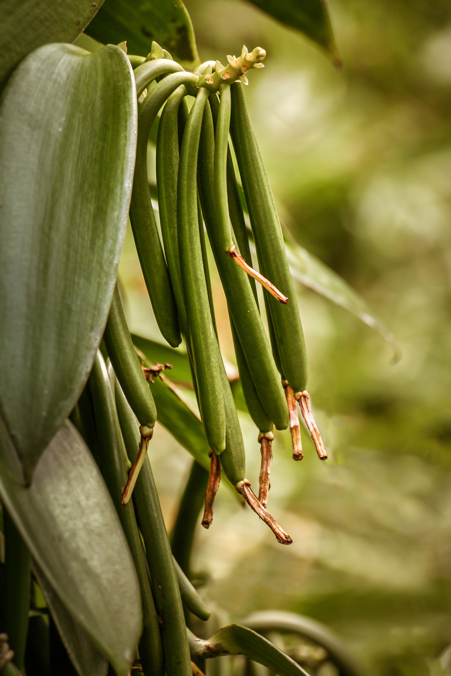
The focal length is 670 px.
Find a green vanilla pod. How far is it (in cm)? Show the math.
Pixel: (199, 285)
Opposite edges: (199, 91), (212, 450)
Apparent size = sqrt((212 - 199)^2 + (450 - 91)^2) = 359 px
Real size: about 15.5 cm
Depth = focal length * real size / apparent size = 670 * 15.5 / 359 = 28.9 cm
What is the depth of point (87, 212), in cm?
25.7
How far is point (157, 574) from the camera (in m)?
0.310
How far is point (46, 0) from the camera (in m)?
0.285
